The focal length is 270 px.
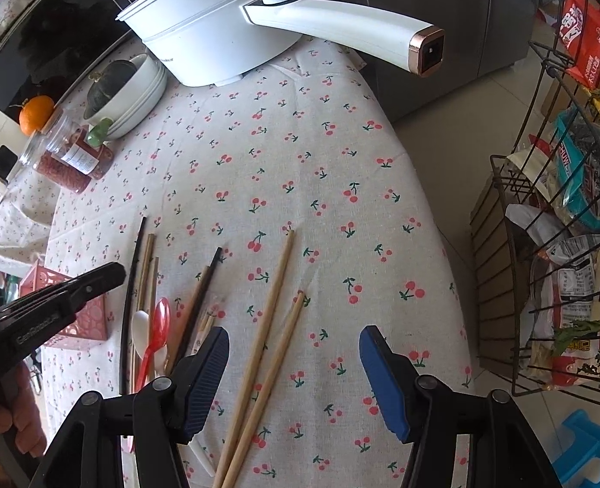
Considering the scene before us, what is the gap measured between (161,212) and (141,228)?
31mm

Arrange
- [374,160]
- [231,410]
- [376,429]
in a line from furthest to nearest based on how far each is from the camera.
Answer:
1. [374,160]
2. [231,410]
3. [376,429]

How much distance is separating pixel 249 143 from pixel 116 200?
0.679 ft

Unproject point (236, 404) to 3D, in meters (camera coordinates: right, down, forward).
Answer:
(-0.047, 0.118, 0.168)

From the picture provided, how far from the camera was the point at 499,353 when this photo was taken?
0.254m

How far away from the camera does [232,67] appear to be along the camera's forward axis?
0.279m

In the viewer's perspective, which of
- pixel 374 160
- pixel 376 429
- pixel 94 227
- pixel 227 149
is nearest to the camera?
pixel 376 429

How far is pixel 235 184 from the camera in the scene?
0.243m

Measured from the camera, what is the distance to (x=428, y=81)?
1.577 ft

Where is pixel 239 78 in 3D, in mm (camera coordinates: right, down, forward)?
(-81, -227, 305)

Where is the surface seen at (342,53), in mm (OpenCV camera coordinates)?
(55, -247, 275)

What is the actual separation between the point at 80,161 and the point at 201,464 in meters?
0.424

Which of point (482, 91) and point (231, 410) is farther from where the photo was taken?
point (482, 91)

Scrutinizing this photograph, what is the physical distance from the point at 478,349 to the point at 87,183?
73.5 cm

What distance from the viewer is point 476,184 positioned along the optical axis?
0.479m

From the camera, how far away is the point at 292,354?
6.88 inches

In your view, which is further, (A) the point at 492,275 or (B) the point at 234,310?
(A) the point at 492,275

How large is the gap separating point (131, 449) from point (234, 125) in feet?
1.235

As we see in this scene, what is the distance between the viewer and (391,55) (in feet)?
0.463

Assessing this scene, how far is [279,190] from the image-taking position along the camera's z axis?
0.226 m

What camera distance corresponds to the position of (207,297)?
210mm

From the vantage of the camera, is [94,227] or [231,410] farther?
[94,227]

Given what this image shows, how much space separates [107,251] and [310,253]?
10.35 inches
